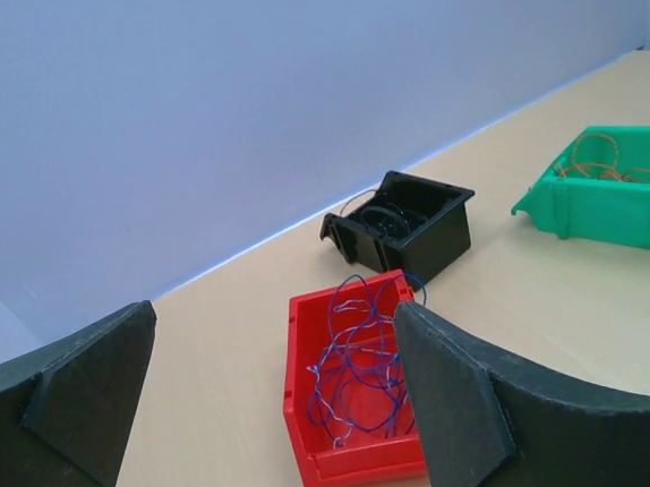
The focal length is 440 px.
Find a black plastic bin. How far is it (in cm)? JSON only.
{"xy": [369, 240], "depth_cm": 51.7}
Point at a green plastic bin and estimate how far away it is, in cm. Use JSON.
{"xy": [580, 201], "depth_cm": 46.4}
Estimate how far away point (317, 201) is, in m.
0.748
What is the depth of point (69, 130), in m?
0.578
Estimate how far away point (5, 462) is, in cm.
7.2
